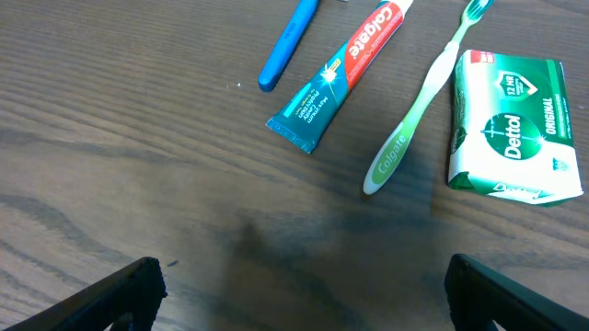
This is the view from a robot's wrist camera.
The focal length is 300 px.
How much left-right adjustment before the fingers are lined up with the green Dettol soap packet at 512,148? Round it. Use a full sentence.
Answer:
The left-right offset of the green Dettol soap packet at 512,148 with respect to the end effector is 0.11 metres right.
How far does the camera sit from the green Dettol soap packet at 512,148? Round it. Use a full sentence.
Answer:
The range from the camera to the green Dettol soap packet at 512,148 is 0.15 metres.
